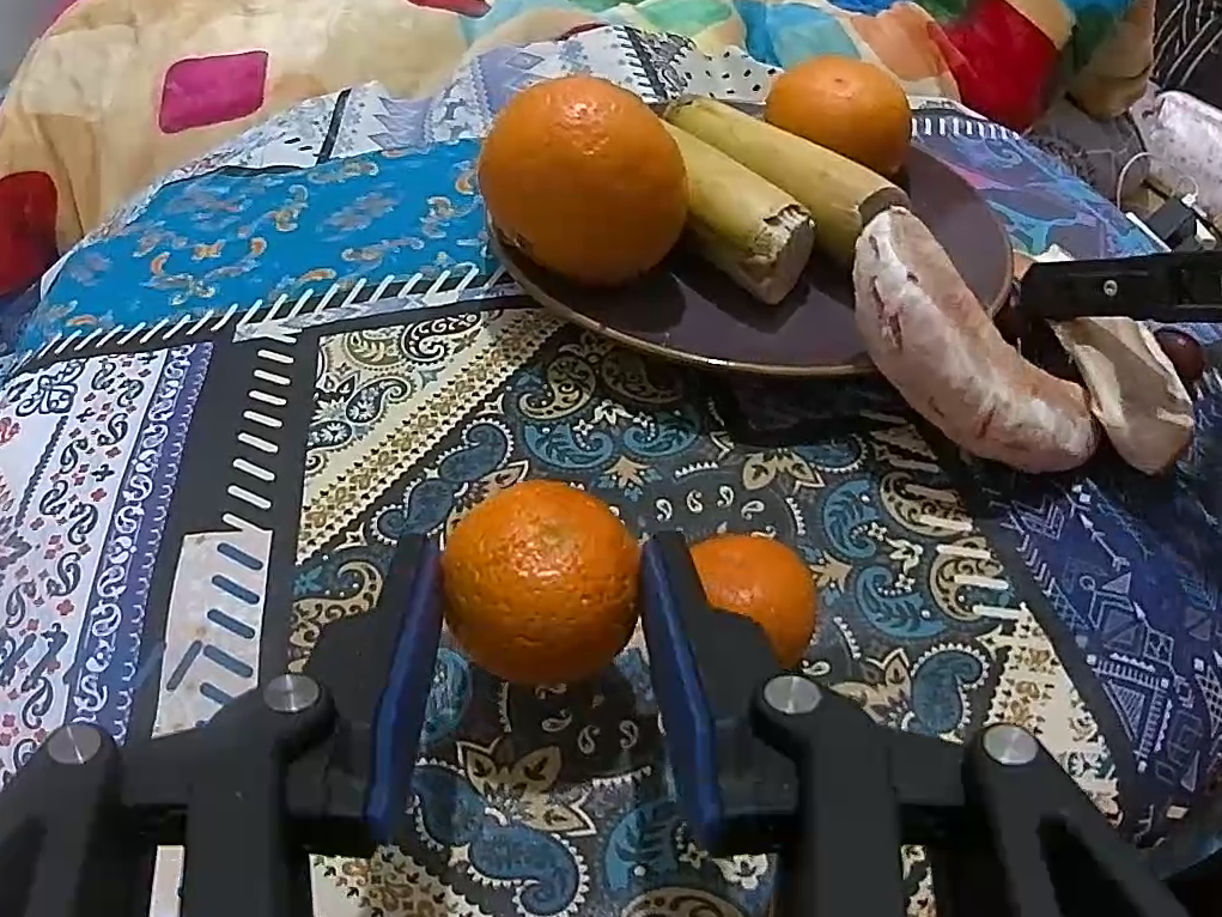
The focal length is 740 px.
Question: Quick one: is the mandarin near 578,171 under 10 centimeters wide? Write 1 for yes and 0 for no.
Answer: 1

Question: Please give distance of the mandarin near 578,171 from the colourful blanket near 997,10. I need it in centimeters. A rough figure will do.
Answer: Close to 66 centimeters.

